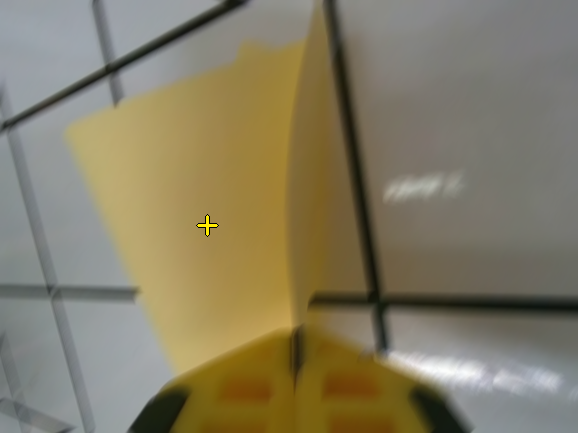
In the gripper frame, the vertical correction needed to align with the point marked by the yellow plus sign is 0.4 inches up.
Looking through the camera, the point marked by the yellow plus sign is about 5.3 inches away.
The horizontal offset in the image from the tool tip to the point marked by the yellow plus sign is 1.3 inches to the left.
